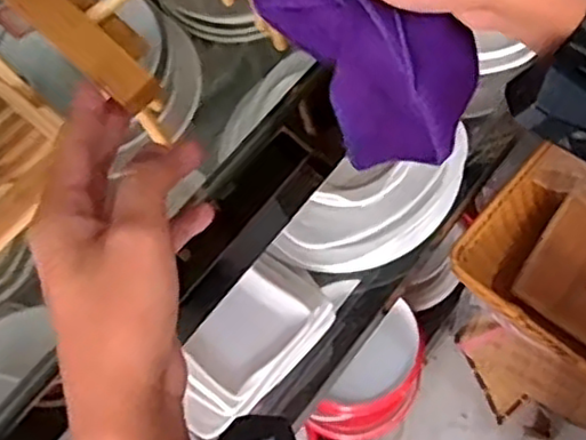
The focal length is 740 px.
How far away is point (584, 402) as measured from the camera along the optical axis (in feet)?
3.706

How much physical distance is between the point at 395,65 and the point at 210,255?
0.240 m

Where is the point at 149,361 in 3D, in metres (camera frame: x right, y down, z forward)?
(-0.054, 0.057, 0.317)

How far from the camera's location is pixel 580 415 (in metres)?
1.146

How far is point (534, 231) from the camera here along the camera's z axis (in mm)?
1011

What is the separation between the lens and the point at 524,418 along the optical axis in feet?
4.396

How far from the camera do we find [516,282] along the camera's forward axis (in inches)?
40.64

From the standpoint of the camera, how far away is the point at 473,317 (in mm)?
1174

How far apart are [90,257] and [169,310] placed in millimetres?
38

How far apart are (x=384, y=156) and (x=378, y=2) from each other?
10.4 centimetres

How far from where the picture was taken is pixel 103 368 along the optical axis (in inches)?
12.03

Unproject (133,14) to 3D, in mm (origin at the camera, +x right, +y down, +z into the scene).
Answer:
(-167, -230, 892)

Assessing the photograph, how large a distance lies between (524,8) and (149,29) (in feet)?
2.058

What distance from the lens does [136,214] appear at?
326 mm

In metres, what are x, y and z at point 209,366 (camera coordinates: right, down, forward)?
(-0.081, 0.158, 0.840)

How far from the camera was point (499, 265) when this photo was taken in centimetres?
104.1

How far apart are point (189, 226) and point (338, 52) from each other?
11.7 cm
